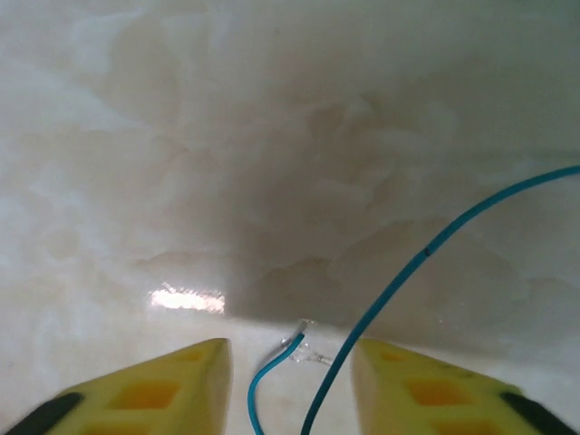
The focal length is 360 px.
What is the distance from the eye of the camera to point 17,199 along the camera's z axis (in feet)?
0.356

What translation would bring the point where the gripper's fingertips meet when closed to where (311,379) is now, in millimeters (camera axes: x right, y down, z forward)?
(6, 13, 15)

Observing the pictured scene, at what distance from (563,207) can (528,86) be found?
0.030 meters

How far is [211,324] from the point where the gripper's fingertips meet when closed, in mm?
30

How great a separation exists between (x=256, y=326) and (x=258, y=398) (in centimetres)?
2.6

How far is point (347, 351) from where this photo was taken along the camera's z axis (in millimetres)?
104

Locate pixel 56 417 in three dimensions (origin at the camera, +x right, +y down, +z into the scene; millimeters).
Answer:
(-38, 32, 58)

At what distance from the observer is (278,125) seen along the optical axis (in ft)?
0.295

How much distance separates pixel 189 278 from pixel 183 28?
0.067 metres

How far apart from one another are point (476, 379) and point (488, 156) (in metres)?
0.050

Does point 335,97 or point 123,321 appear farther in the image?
point 123,321

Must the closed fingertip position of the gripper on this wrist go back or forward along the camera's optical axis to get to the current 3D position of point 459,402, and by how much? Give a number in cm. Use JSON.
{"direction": "back", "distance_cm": 2.7}

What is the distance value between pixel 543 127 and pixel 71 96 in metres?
0.120

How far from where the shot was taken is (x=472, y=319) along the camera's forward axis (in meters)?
0.095

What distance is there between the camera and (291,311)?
0.339 feet

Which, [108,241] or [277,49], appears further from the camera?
[108,241]

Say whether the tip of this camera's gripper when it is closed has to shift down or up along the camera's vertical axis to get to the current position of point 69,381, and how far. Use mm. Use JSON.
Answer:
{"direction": "down", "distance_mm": 21}

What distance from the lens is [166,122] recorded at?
0.094m

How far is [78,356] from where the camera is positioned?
0.121m

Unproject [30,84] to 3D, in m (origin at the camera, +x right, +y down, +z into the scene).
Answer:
(-0.072, -0.038, 0.098)

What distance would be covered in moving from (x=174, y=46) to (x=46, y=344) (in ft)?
0.355

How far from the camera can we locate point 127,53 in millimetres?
91

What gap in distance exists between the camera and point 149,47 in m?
0.090

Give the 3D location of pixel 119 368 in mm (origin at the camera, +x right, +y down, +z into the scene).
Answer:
(-58, 50, 120)
